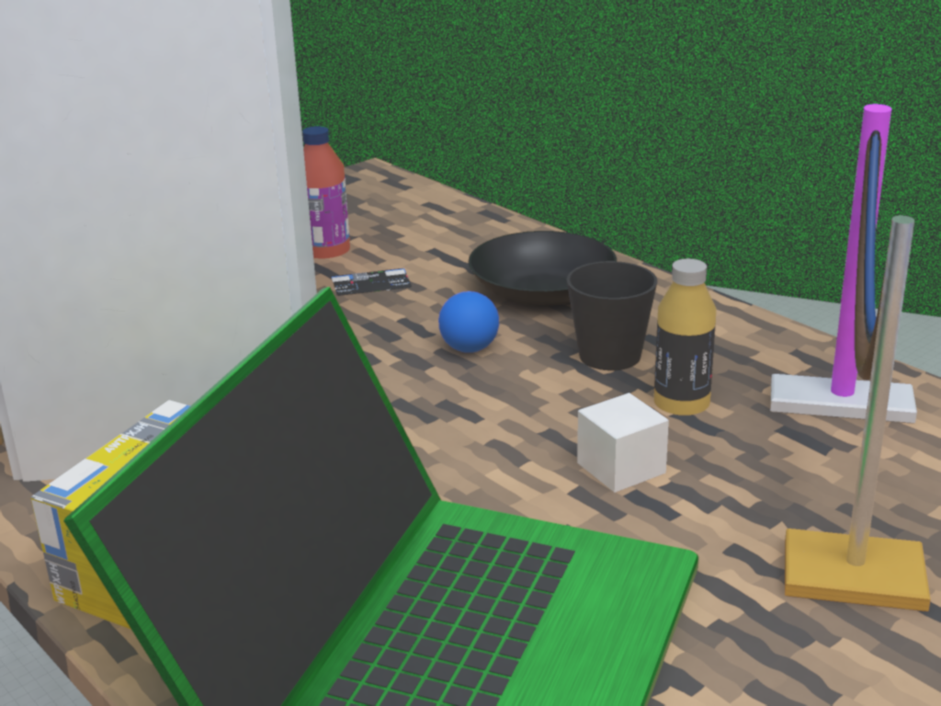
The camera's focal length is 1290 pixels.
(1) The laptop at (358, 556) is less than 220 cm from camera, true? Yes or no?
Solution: Yes.
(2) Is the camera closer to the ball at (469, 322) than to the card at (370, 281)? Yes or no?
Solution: Yes.
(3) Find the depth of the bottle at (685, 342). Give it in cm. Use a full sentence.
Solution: In this image, the depth of the bottle at (685, 342) is roughly 116.2 cm.
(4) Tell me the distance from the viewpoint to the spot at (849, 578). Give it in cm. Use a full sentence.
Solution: The depth of the spot at (849, 578) is 95.5 cm.
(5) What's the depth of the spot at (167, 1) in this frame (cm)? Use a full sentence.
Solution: Looking through the camera, the spot at (167, 1) is about 95.1 cm away.
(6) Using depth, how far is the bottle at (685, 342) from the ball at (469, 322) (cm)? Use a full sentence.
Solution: The actual distance between the bottle at (685, 342) and the ball at (469, 322) is close to 22.9 cm.
